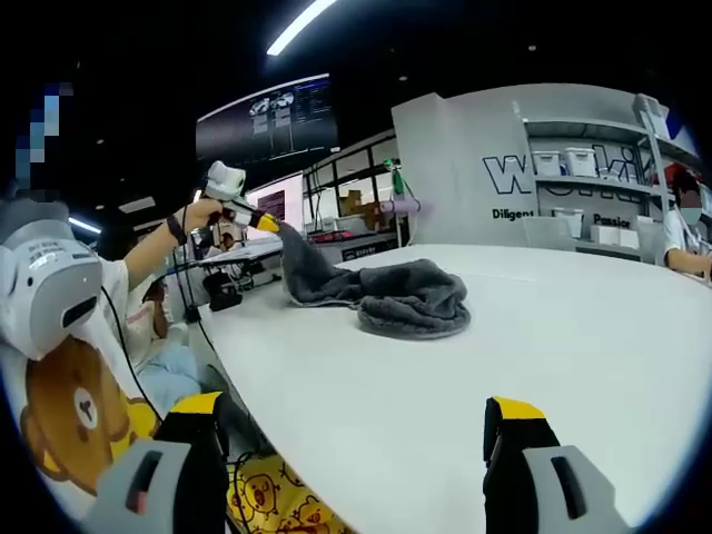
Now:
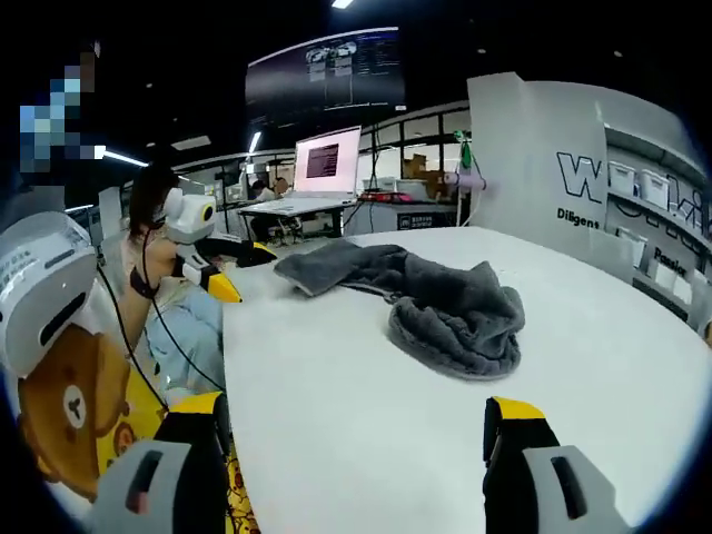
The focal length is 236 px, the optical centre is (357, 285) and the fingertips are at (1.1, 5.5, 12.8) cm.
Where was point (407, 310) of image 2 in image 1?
[370, 303]
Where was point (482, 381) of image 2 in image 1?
[444, 337]
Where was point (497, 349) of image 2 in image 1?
[449, 311]
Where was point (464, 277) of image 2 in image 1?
[407, 266]
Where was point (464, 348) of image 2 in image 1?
[421, 315]
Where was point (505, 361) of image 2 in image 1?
[458, 318]
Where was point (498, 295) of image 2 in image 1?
[437, 271]
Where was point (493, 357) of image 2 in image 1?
[447, 317]
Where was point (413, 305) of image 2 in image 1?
[374, 299]
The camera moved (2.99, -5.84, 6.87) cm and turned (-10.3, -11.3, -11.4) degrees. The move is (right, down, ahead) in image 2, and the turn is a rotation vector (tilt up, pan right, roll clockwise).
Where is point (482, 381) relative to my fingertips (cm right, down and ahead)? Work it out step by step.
In image 1: (444, 337)
Lens distortion: too large to triangulate
Estimated depth: about 21.7 cm
Right of the camera: about 13.6 cm
Down from the camera: about 10.5 cm
Offset = (right, down, depth) - fingertips = (13.6, 10.5, 21.7) - (1.1, 5.5, 12.8) = (12.5, 5.0, 8.9) cm
Is that point where the fingertips would close? no
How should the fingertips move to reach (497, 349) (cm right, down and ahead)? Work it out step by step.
In image 1: (449, 311)
Lens distortion: too large to triangulate
Estimated depth: about 23.2 cm
Right of the camera: about 16.3 cm
Down from the camera: about 7.5 cm
Offset = (right, down, depth) - fingertips = (16.3, 7.5, 23.2) - (1.1, 5.5, 12.8) = (15.2, 2.0, 10.4) cm
Is that point where the fingertips would close? no
